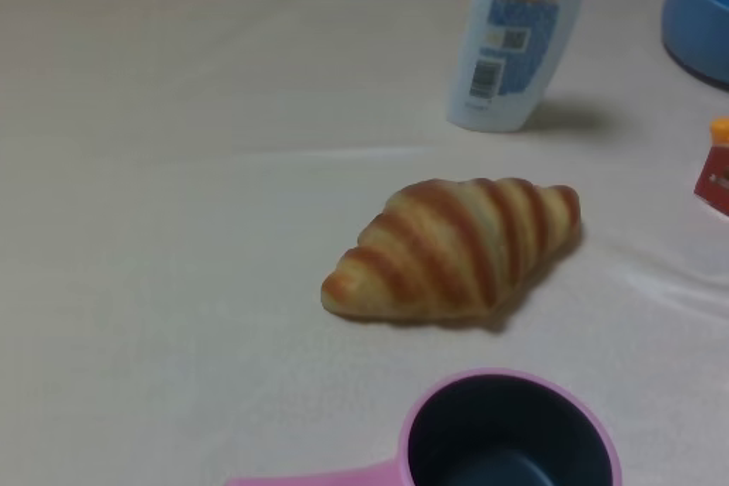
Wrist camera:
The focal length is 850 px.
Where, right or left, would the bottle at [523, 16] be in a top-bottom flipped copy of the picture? right
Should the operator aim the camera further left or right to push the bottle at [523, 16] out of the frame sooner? left
